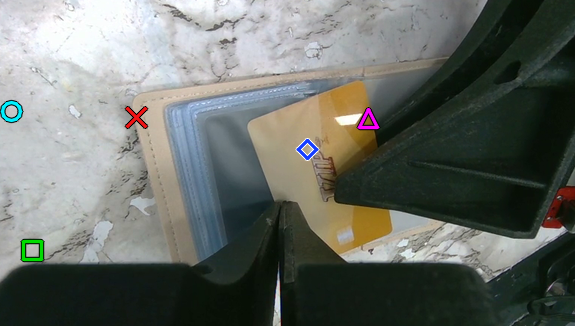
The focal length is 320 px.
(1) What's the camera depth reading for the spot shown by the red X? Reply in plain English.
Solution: As far as I can tell, the spot shown by the red X is 12.6 cm from the camera.
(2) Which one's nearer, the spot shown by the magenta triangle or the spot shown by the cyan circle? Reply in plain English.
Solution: Comparing the spot shown by the magenta triangle with the spot shown by the cyan circle, the nearer to the camera is the spot shown by the cyan circle.
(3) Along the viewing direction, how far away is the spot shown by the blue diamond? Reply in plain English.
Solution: The spot shown by the blue diamond has a depth from the camera of 14.7 cm.
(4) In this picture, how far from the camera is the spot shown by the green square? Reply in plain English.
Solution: Looking through the camera, the spot shown by the green square is about 12.9 cm away.
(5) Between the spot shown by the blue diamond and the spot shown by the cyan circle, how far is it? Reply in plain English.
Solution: The estimated distance from the spot shown by the blue diamond to the spot shown by the cyan circle is 11.0 cm.
